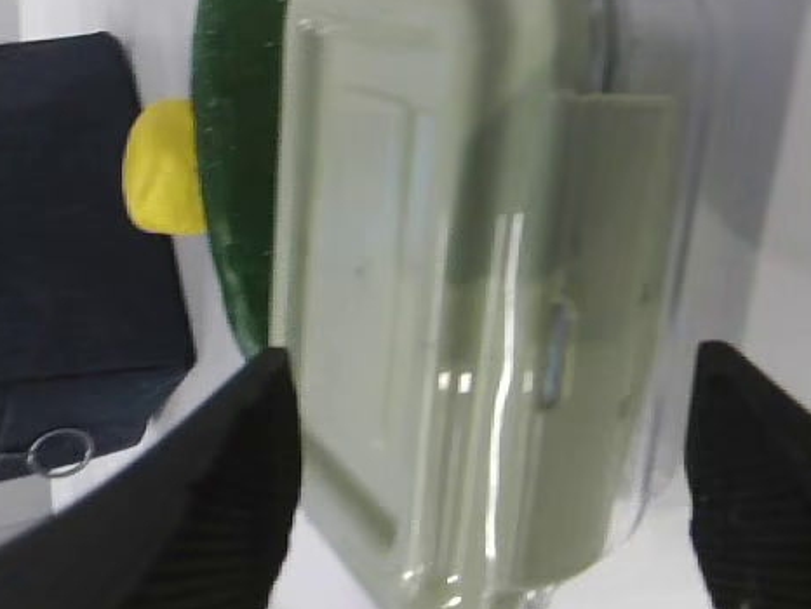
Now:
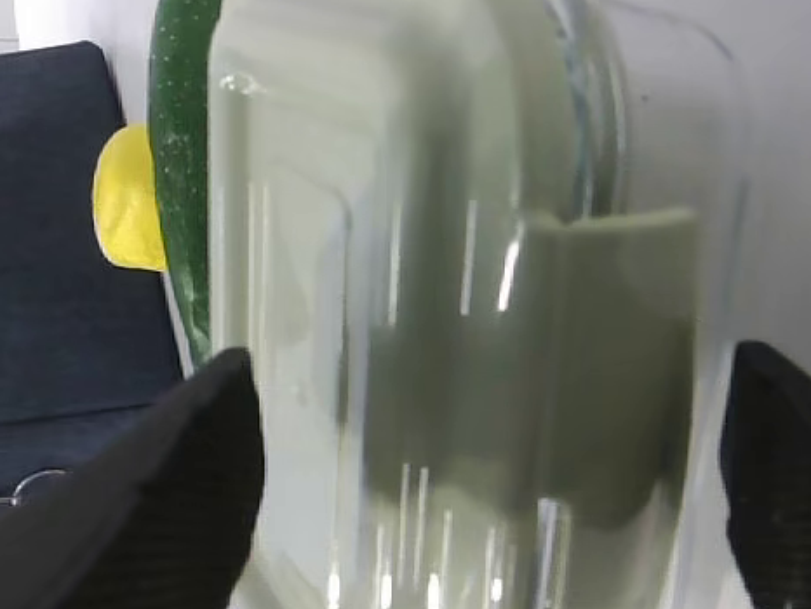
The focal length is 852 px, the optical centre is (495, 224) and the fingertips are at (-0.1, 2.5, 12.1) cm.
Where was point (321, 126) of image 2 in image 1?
[392, 48]
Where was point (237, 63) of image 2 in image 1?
[314, 9]
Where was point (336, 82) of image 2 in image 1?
[409, 11]
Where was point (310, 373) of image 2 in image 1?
[370, 247]
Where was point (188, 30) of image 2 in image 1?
[231, 7]
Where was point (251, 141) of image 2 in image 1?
[325, 70]
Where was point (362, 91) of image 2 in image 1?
[431, 17]
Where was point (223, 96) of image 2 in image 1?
[300, 35]
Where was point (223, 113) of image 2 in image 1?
[300, 50]
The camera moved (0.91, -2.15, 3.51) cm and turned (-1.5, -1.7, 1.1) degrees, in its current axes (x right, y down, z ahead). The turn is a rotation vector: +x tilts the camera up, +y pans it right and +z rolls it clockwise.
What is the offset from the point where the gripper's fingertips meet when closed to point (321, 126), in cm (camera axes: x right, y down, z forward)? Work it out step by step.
In image 1: (392, 48)
Lens distortion: small
With the camera's turn undone = (392, 48) rotated by (1.5, 1.7, -1.1) degrees = (413, 27)
Shift in y = 27 − 126 = -99 px
Pixels from centre = 27 − 224 = -197 px
Depth = (focal length × move down − pixels from centre × move ahead) ÷ shift = (852 × (-2.15) − (-197) × 3.51) ÷ (-99) = (-1831.8 − (-691.47)) ÷ (-99) = -1140.33 ÷ (-99) = 11.5 cm
Right of the camera = (x − centre x) × depth ÷ focal length = (321 − 495) × 11.5 ÷ 852 = -2.3 cm
Down from the camera = (y − centre y) × depth ÷ focal length = (126 − 224) × 11.5 ÷ 852 = -1.3 cm
Offset = (right, down, depth) − fingertips = (-2.3, -1.3, 11.5) − (-0.1, 2.5, 12.1) = (-2.2, -3.8, -0.6) cm
Is that point where the fingertips would close? no
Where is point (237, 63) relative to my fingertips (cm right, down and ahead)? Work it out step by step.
In image 1: (314, 9)
Lens distortion: small
With the camera's turn undone = (314, 9) rotated by (1.5, 1.7, -1.1) degrees = (335, -10)
Shift in x = 335 − 237 = 98 px
Pixels from centre = 335 − 495 = -160 px
Depth = (focal length × move right − pixels from centre × move ahead) ÷ shift = (852 × 0.91 − (-160) × 3.51) ÷ 98 = (775.32 − (-561.6)) ÷ 98 = 1336.92 ÷ 98 = 13.6 cm
Right of the camera = (x − centre x) × depth ÷ focal length = (237 − 495) × 13.6 ÷ 852 = -4.1 cm
Down from the camera = (y − centre y) × depth ÷ focal length = (63 − 224) × 13.6 ÷ 852 = -2.6 cm
Offset = (right, down, depth) − fingertips = (-4.1, -2.6, 13.6) − (-0.1, 2.5, 12.1) = (-4.0, -5.1, 1.5) cm
Is that point where the fingertips would close? no
